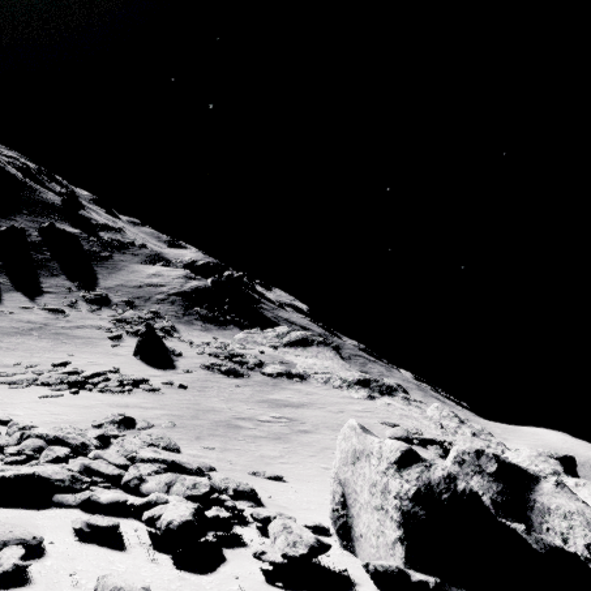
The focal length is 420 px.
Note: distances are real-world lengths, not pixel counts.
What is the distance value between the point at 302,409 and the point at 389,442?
53.9ft

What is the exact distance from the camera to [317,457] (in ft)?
52.5

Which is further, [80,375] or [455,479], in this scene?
[80,375]

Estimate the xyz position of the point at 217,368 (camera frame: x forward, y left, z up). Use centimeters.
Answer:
(2722, 521, -469)

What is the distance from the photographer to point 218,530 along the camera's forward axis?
7.68 m

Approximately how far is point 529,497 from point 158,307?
123 ft

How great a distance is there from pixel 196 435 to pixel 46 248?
142 feet

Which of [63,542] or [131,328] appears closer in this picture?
[63,542]

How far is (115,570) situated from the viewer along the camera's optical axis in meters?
5.22

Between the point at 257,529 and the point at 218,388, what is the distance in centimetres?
1618

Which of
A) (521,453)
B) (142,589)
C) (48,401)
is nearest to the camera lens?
(142,589)

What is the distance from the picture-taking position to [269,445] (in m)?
16.3

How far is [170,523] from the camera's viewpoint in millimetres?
5909

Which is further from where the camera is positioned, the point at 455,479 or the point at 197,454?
the point at 197,454

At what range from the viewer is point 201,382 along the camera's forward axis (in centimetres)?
2420

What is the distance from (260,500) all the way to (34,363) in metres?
19.4

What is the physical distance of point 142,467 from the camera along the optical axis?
9.59m

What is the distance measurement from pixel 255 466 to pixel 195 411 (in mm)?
5438

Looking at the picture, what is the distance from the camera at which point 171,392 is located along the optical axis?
21252 mm

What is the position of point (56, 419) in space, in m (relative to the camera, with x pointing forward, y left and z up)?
(14.47, 8.52, -4.39)

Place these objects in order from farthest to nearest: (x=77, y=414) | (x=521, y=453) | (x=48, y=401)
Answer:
(x=521, y=453), (x=48, y=401), (x=77, y=414)

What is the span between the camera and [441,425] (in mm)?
25063

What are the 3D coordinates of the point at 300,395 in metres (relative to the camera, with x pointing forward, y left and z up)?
(25.81, -0.14, -5.92)
